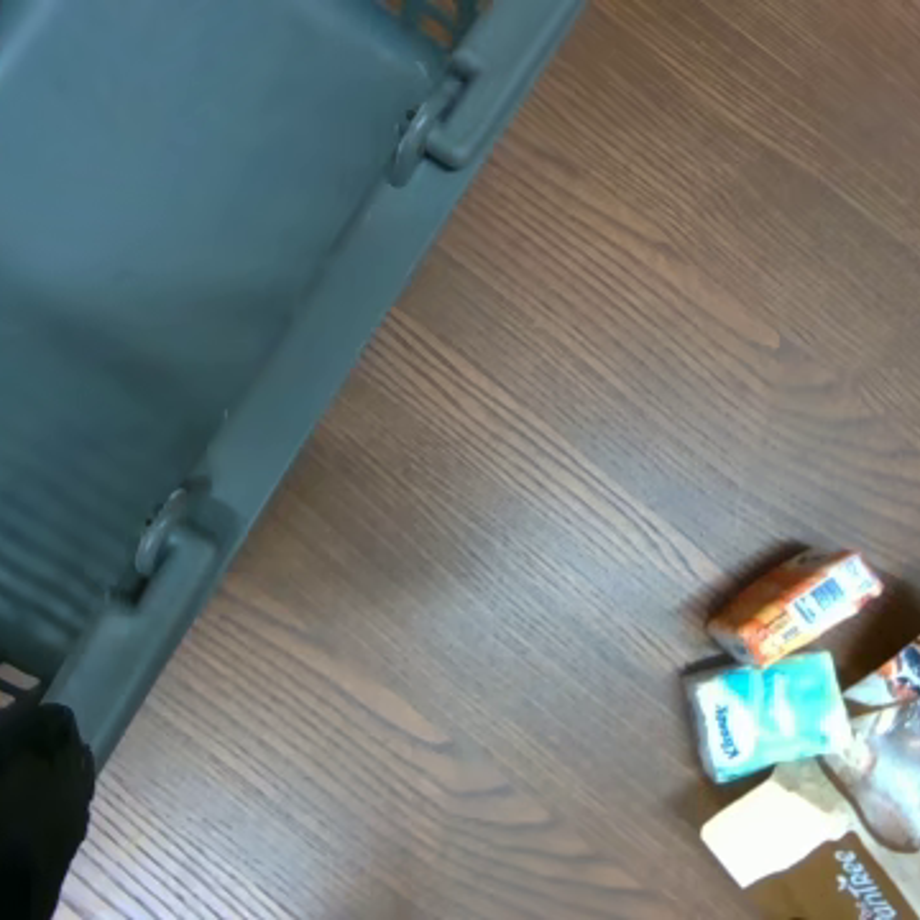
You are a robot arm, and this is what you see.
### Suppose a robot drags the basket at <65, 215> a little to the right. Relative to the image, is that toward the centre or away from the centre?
toward the centre

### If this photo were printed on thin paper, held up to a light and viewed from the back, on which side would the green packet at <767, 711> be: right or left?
left

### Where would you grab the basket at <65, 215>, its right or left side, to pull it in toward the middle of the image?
right

